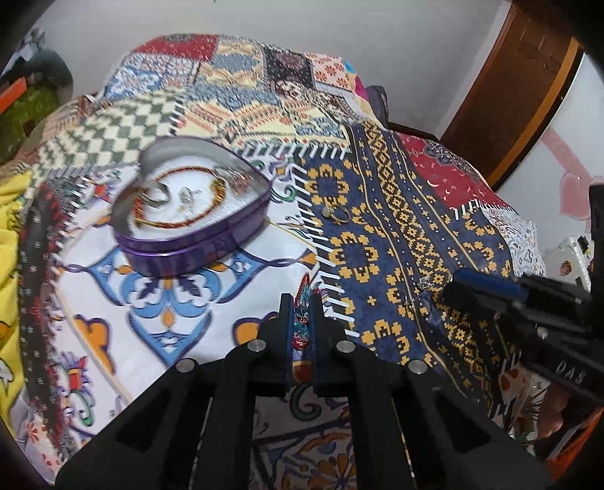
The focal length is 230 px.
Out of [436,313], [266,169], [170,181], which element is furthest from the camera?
[266,169]

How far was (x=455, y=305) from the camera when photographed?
4.35 inches

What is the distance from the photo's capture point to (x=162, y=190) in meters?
0.12

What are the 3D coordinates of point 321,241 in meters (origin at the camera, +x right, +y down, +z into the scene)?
(0.013, -0.001, 0.162)

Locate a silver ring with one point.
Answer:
[153,196]

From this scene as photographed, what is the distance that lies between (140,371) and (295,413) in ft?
0.26

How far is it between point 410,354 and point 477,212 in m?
0.15

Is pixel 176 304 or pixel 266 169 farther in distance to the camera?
pixel 266 169

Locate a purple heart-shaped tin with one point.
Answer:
(196, 222)

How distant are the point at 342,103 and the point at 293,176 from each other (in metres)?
0.48

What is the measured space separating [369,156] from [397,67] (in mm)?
1618

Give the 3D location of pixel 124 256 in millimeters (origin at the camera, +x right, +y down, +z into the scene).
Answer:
(-111, 8, 112)

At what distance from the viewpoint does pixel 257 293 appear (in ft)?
0.42

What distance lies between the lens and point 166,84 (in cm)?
35.8

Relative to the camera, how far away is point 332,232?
17.2cm

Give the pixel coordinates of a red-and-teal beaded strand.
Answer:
(302,313)

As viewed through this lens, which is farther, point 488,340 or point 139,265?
point 488,340

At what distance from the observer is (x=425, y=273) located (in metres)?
0.18

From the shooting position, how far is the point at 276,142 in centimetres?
18.7

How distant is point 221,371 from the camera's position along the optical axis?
6.4cm

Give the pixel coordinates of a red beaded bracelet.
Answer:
(217,193)
